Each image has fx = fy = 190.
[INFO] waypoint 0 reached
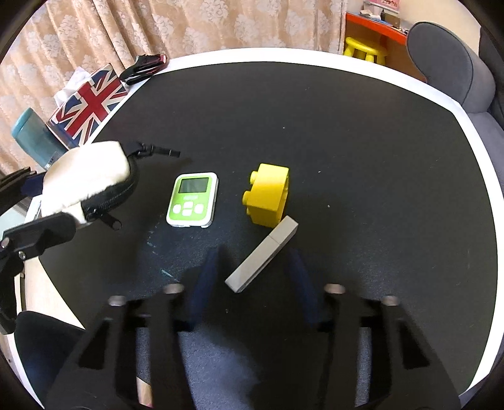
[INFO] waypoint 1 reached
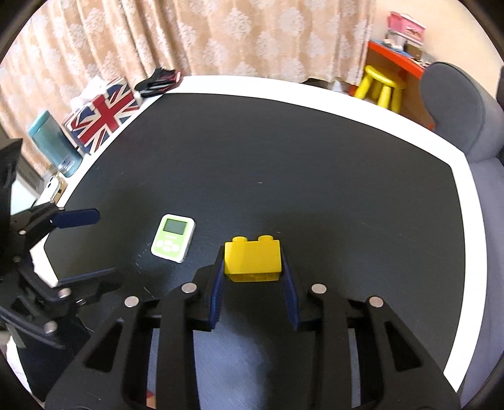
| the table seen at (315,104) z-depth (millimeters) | 295 |
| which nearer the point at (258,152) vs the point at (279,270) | point at (279,270) |
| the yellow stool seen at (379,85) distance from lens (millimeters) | 873 |
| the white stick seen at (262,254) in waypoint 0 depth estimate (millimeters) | 111 |
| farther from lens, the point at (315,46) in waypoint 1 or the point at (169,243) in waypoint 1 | point at (315,46) in waypoint 1 |
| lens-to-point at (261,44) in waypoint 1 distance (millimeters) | 774 |
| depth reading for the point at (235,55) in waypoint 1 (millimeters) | 792 |
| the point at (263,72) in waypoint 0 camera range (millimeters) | 250 |
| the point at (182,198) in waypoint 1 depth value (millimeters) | 216 |
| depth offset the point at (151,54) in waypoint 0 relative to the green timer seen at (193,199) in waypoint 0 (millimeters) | 475 |
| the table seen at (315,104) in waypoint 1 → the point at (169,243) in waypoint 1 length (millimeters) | 312 |
